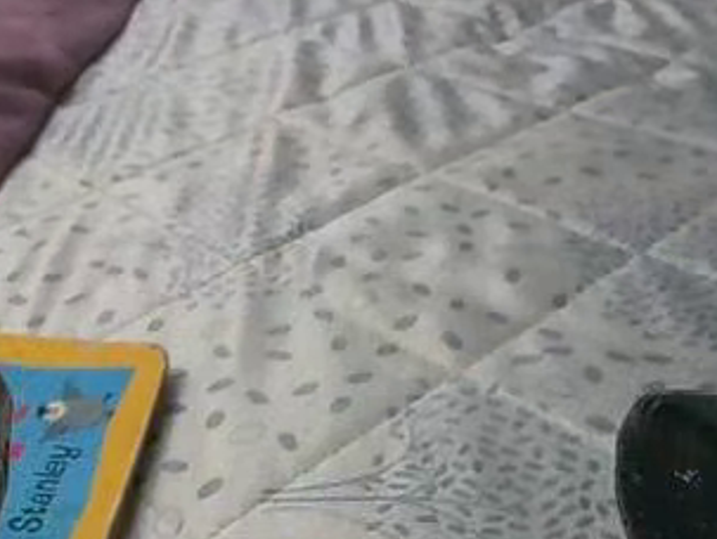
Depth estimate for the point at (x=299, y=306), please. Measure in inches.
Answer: Around 13.3 in.
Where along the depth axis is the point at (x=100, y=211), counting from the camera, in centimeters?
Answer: Around 40.4 cm.
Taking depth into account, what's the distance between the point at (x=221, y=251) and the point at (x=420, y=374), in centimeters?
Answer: Around 10.8 cm, point to point.
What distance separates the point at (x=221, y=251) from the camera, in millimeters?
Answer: Depth: 372 mm.
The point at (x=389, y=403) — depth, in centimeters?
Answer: 29.0 cm or so.
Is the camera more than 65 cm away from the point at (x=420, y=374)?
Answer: Nope
